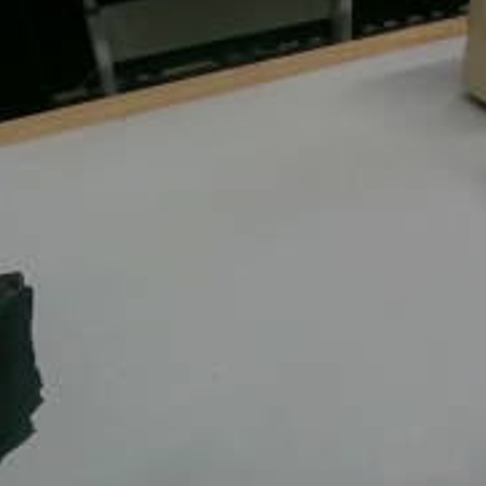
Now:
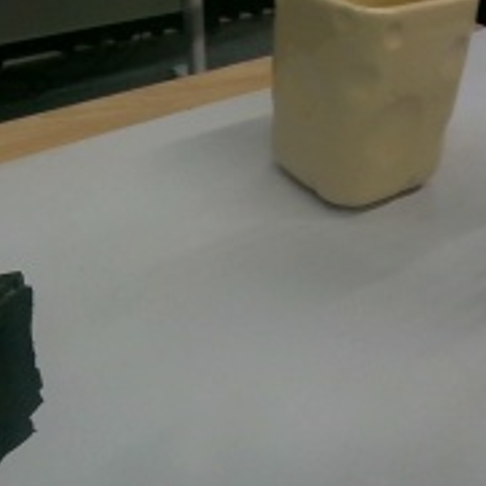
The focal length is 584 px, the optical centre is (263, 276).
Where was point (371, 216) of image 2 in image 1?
out of view
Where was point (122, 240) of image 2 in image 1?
[321, 150]
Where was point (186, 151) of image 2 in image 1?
[373, 87]
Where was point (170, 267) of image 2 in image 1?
[369, 170]
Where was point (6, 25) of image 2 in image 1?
[171, 33]
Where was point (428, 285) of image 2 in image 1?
out of view
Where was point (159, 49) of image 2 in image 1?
hidden
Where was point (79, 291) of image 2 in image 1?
[288, 185]
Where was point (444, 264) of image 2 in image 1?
out of view
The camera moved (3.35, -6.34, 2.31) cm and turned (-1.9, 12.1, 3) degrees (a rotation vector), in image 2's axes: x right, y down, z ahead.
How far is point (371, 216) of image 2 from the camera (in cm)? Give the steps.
Same point in image 1: out of view, so can't triangulate
Estimated depth ~ 32.8 cm
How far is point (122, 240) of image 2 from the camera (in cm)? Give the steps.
Same point in image 1: (321, 150)
Lens distortion: small
Corrected for the turn = (321, 150) rotated by (1.9, -12.1, -3) degrees = (190, 130)
Parallax in y = 130 - 240 = -110 px
Pixels from centre = 130 - 276 = -146 px
Depth = (focal length * move down - pixels from centre * move ahead) / parallax = (584 * (-6.34) - (-146) * 2.31) / (-110) = (-3702.56 - (-337.26)) / (-110) = -3365.3 / (-110) = 30.6 cm
